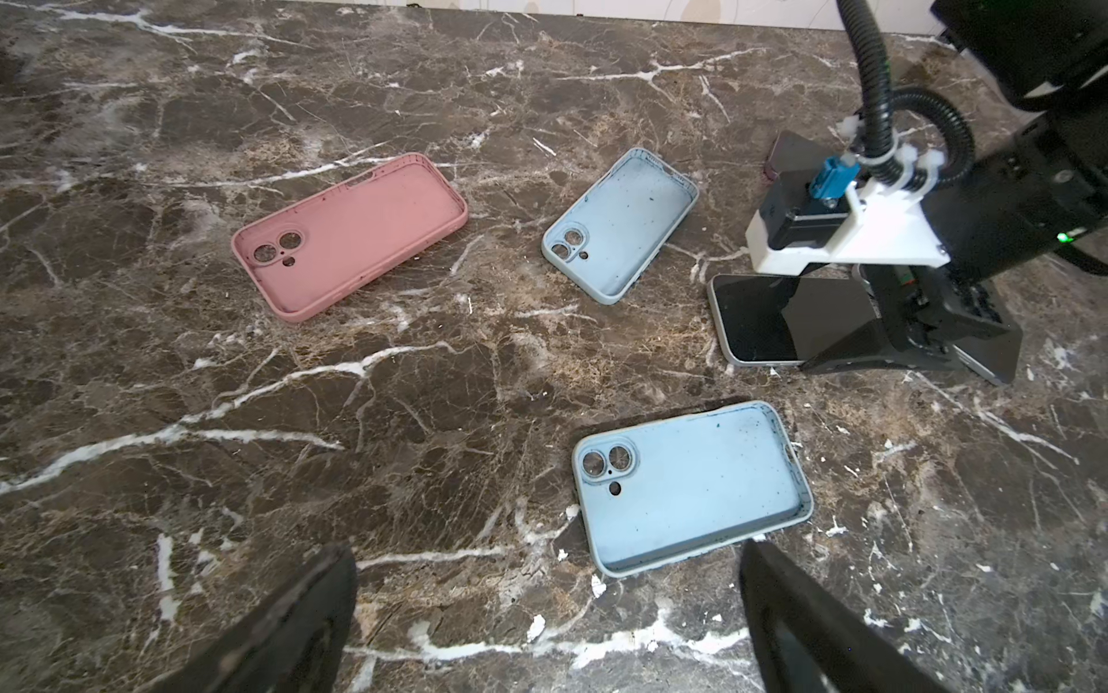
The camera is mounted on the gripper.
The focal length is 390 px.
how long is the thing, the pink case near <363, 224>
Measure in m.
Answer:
It's 0.15 m long.
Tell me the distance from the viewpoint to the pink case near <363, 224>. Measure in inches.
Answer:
The pink case near <363, 224> sits about 11 in away.
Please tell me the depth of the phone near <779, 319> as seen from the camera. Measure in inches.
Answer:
Around 12 in.
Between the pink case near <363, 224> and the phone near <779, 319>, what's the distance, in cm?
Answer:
approx 32 cm
